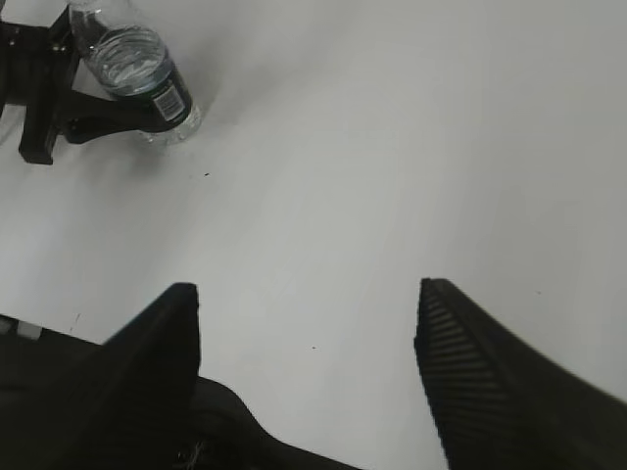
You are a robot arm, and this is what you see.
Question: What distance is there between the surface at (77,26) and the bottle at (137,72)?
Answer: 4.9 centimeters

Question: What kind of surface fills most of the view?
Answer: A plain, whitish flat surface.

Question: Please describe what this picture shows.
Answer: A black gripper at the upper left is around a clear plastic bottle on a plain whitish surface, while the dark fingers of the camera's own gripper show at the bottom.

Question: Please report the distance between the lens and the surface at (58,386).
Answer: 7.6 centimeters

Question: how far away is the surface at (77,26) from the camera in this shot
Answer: 35.1 centimeters

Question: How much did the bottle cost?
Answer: The photo can't show that.

